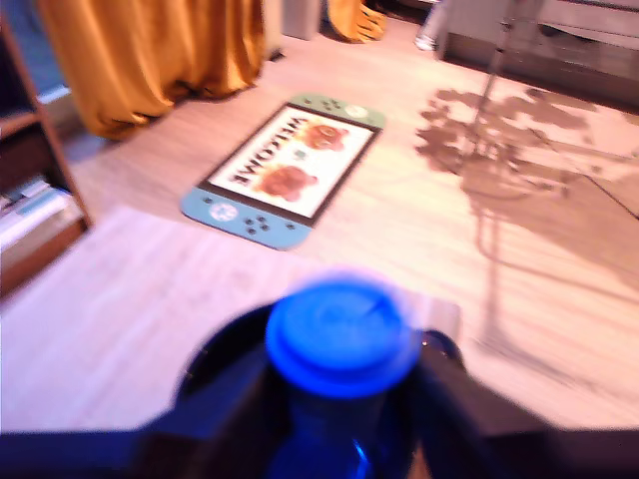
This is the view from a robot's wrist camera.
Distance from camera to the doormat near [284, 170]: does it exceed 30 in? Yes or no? Yes
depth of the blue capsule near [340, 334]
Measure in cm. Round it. 9 cm
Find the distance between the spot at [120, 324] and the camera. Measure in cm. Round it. 28 cm
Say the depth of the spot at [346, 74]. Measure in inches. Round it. 82 in
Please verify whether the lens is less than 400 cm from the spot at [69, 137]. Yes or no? Yes
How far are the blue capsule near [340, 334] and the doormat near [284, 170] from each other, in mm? 1490 mm
